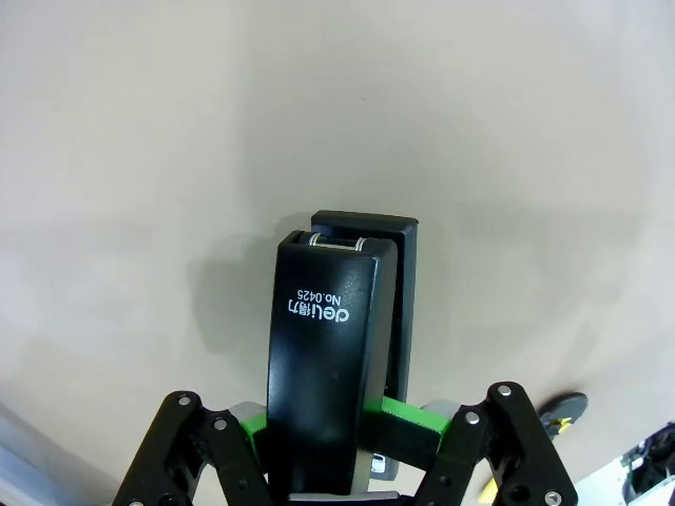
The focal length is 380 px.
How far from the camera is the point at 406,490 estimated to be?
250mm

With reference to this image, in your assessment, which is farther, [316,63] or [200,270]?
[200,270]

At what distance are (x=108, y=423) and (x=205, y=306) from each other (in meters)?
0.129

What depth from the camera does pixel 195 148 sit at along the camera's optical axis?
0.374 ft

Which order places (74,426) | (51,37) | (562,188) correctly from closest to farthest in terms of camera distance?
1. (51,37)
2. (562,188)
3. (74,426)

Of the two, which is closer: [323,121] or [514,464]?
[514,464]

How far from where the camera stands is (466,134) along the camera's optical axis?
117 millimetres

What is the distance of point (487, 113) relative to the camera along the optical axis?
0.113 m

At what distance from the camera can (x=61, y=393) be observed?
0.178m

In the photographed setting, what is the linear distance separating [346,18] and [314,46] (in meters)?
0.013

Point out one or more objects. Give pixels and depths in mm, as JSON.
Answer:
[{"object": "black stapler", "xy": [324, 353], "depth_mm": 91}]

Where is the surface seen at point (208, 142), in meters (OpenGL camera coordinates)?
(-0.041, 0.038, -0.113)

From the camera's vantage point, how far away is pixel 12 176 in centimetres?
11.0

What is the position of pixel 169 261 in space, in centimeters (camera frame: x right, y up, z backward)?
(-6.4, 0.0, -13.5)

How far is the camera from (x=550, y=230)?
139 mm

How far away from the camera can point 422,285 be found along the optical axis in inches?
5.82

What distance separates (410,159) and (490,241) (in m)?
0.047

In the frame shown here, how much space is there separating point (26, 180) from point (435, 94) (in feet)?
0.507
